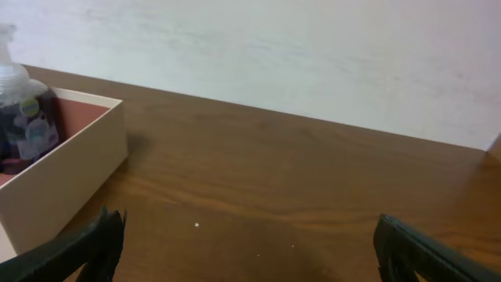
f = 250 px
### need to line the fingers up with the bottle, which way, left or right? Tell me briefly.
Going by the photo, left.

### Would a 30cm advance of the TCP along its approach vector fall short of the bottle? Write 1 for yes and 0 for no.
0

